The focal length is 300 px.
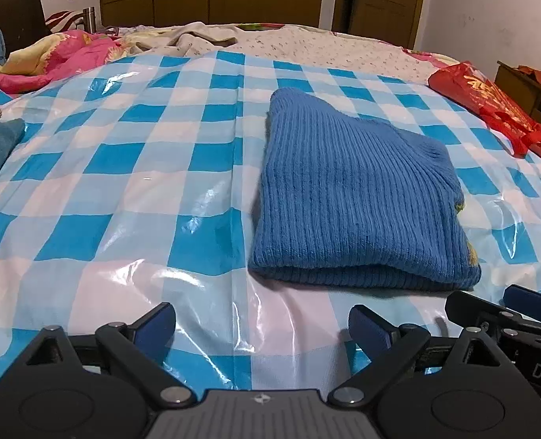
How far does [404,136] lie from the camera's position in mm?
278

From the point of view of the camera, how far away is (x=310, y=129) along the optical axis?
9.76 inches

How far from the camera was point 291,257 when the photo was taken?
17.4cm

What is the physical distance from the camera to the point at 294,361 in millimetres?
147

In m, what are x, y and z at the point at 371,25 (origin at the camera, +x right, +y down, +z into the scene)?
(0.951, -1.842, 2.205)

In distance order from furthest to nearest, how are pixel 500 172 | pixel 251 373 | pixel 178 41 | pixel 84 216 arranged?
pixel 178 41 → pixel 500 172 → pixel 84 216 → pixel 251 373

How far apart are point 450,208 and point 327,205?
0.10m

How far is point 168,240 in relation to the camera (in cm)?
20.0

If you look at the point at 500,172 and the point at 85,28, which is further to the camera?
the point at 85,28

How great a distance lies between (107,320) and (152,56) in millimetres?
527

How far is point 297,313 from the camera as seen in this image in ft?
0.55

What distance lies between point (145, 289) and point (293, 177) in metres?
0.12

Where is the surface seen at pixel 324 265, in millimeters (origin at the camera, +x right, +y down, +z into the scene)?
(33, 28, 176)

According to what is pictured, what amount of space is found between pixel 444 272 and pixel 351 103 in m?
0.34

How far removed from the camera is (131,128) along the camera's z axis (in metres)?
0.32

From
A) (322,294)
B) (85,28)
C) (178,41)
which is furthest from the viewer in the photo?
(85,28)

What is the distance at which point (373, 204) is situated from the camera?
0.632 ft

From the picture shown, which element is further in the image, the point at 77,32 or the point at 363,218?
the point at 77,32

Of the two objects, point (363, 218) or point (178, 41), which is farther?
point (178, 41)

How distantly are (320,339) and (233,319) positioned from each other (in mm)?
51

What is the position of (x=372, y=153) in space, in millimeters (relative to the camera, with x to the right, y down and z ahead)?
(84, -56, 231)

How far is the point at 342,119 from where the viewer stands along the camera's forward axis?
0.895ft

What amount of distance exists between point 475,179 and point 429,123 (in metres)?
0.14
